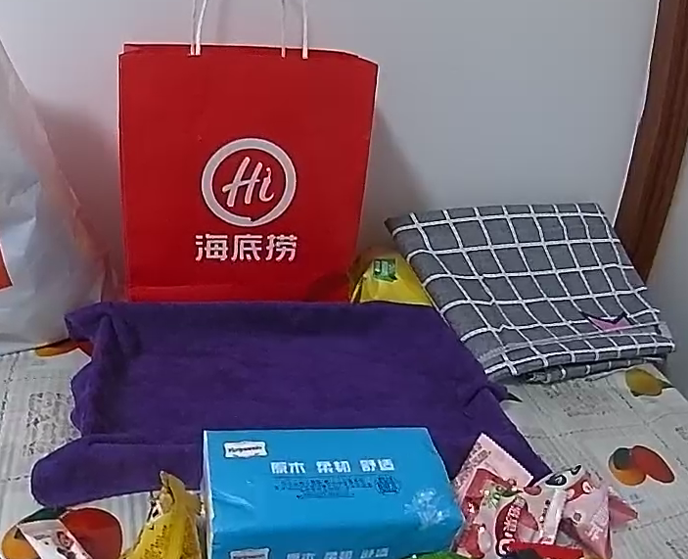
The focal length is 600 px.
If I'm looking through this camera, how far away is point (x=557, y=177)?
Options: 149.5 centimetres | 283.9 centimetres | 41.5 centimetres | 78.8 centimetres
78.8 centimetres
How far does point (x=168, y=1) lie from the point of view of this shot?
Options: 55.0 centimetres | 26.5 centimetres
55.0 centimetres
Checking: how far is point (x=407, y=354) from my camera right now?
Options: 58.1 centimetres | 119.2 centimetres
58.1 centimetres
